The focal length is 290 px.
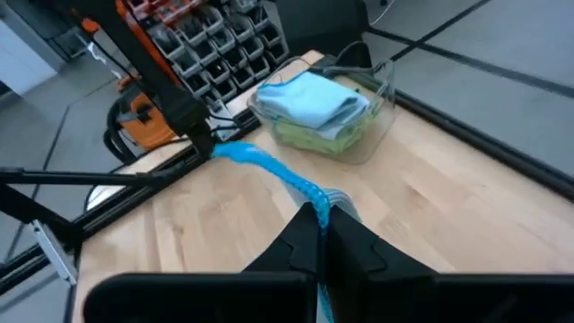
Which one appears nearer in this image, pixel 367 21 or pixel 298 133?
pixel 298 133

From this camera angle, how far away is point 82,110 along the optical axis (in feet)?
13.12

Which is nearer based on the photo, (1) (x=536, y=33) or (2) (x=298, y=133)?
(2) (x=298, y=133)

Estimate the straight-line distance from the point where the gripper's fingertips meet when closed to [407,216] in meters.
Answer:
0.35

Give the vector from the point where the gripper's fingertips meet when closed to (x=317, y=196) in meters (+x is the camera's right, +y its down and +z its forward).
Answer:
(-0.001, -0.008, -0.011)

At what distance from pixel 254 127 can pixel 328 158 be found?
22.9 centimetres

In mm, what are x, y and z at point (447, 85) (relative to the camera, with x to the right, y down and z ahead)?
(969, -481, 1768)

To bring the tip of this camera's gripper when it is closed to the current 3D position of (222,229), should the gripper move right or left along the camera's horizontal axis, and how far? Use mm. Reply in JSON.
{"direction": "left", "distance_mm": 130}

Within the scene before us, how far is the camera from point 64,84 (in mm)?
5070

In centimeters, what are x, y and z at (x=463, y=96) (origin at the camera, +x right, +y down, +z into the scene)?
(100.8, -39.2, 166.7)

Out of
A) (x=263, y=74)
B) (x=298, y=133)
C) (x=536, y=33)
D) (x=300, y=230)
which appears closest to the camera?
(x=300, y=230)

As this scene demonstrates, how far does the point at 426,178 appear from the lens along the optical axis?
440mm

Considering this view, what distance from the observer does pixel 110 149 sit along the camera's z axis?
237.8 centimetres

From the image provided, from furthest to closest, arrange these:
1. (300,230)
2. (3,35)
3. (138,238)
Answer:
(3,35) → (138,238) → (300,230)

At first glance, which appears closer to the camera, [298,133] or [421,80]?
[298,133]

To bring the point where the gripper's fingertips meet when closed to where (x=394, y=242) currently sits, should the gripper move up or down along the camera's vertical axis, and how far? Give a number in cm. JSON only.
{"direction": "down", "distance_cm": 8.8}

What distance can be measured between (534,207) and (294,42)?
6.535 feet

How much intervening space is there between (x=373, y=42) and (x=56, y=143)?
381.2cm

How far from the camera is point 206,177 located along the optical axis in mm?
644

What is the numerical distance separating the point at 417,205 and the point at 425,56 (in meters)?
1.99

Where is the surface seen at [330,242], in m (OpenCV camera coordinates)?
(0.012, 0.023, 0.084)

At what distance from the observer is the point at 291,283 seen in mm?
35

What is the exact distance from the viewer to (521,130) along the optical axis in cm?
138.7

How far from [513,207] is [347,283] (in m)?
0.40

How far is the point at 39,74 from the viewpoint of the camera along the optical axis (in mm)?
4943

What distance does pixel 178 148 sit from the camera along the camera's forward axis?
75.6 cm

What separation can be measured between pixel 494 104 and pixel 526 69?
327mm
